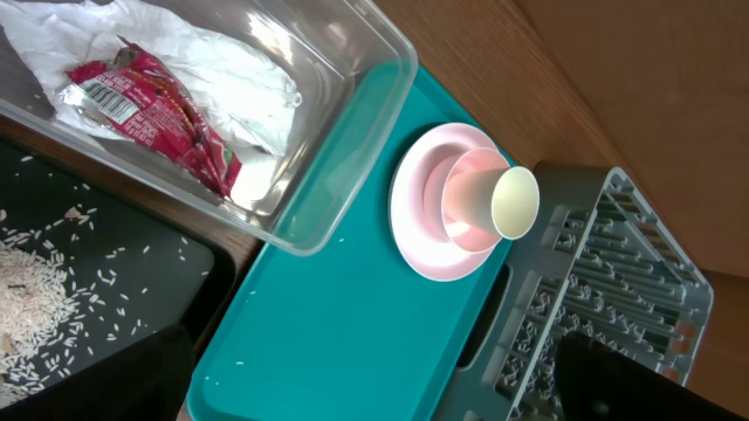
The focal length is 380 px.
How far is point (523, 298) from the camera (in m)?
0.482
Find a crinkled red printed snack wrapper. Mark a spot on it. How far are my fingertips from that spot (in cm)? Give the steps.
Where the fingertips would meet: pixel (372, 346), depth ≈ 9.5 cm
Crinkled red printed snack wrapper: pixel (125, 91), depth ≈ 24.1 cm
Ahead = object depth - fingertip depth = 24.1 - 9.5 = 14.6 cm
Right of the fingertips ≈ -16.0 cm
Down from the fingertips ≈ -11.1 cm
Distance = sqrt(ahead^2 + right^2 + down^2) = sqrt(14.6^2 + (-16.0)^2 + (-11.1)^2) = 24.3 cm
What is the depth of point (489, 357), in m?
0.478
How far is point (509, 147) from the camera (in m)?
0.522
